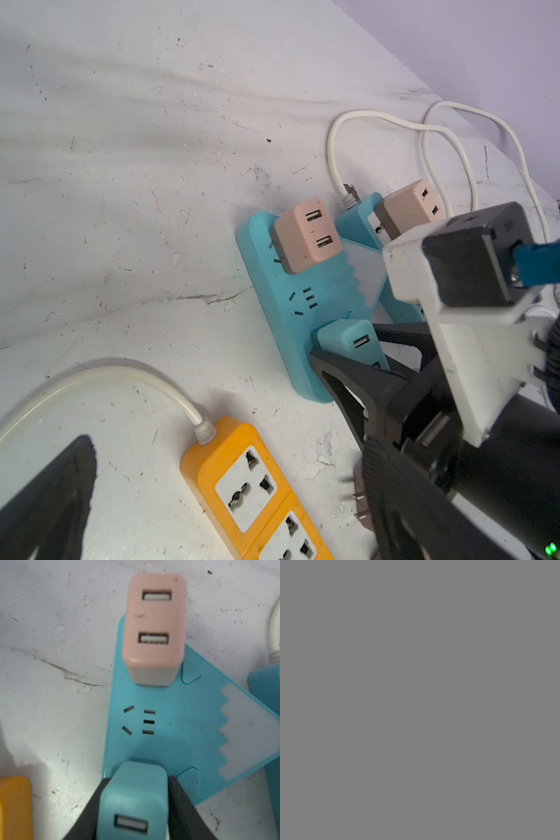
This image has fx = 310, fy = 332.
### sideways offset the teal socket at (x=280, y=306) vs gripper
[A] left by 3.8 cm
[B] right by 3.8 cm
B

